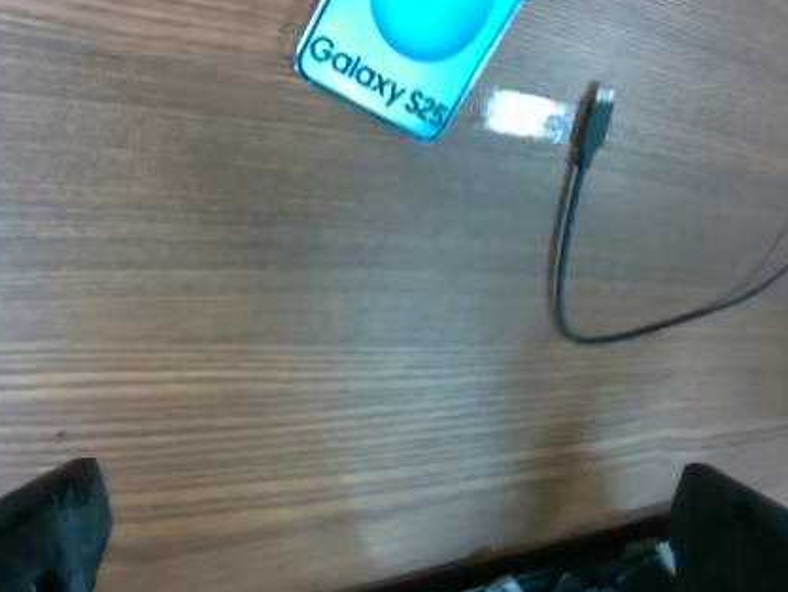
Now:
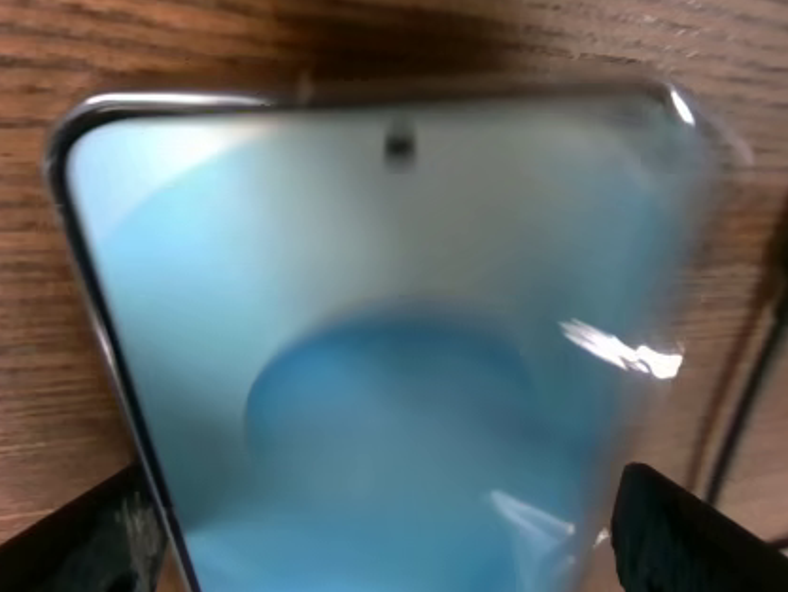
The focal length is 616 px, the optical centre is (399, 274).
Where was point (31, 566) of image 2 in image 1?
on the gripper
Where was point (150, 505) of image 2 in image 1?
on the gripper
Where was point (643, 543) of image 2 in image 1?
on the gripper
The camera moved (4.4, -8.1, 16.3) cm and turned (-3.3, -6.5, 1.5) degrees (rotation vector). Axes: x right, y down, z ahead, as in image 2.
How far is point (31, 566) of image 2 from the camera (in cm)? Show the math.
Same point in image 1: it moves with the camera, so can't triangulate
Estimated depth: about 6.2 cm
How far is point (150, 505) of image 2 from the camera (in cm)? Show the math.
Same point in image 1: it moves with the camera, so can't triangulate
Estimated depth: about 9.0 cm
